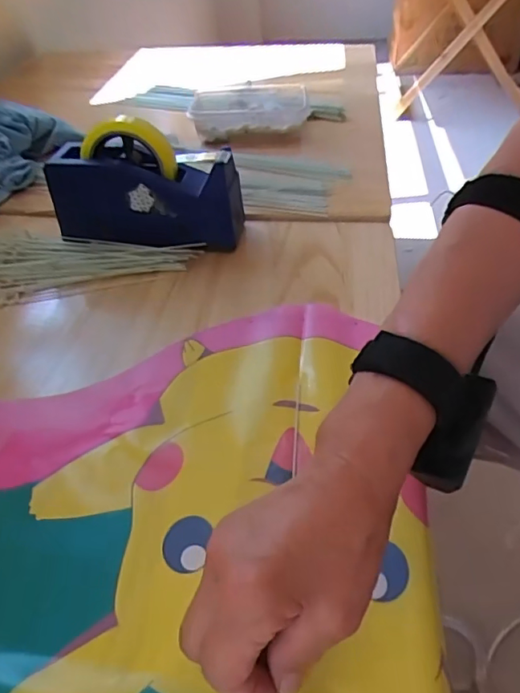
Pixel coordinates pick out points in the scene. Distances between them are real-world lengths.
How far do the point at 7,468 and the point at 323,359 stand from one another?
0.843 feet

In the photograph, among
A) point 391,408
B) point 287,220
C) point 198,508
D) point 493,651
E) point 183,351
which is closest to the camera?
point 391,408

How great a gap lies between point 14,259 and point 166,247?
6.44 inches

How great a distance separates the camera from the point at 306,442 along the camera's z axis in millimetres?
391

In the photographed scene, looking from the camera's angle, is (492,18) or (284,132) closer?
(284,132)

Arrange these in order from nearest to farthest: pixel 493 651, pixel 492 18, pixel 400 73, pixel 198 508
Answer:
pixel 198 508, pixel 493 651, pixel 492 18, pixel 400 73

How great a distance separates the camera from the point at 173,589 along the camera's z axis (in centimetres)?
31.3

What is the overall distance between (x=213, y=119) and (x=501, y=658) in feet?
2.82

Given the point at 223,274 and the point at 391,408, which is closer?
the point at 391,408

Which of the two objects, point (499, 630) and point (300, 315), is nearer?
point (300, 315)

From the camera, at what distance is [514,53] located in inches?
85.30

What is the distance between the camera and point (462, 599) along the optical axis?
31.23 inches

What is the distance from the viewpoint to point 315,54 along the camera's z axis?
1172mm

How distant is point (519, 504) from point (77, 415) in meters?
0.78

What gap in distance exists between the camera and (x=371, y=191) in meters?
0.66

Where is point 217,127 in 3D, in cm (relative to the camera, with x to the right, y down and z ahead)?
(-6.2, -32.2, 77.3)

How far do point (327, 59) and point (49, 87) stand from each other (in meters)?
0.61

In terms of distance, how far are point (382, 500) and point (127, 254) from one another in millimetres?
408

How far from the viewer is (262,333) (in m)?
0.48

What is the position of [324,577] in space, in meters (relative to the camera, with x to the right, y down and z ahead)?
(0.029, 0.104, 0.236)

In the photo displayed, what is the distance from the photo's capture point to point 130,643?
0.29 meters

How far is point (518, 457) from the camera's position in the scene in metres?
0.45

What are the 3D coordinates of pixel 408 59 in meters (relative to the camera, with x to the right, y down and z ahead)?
(0.672, -1.301, 2.394)
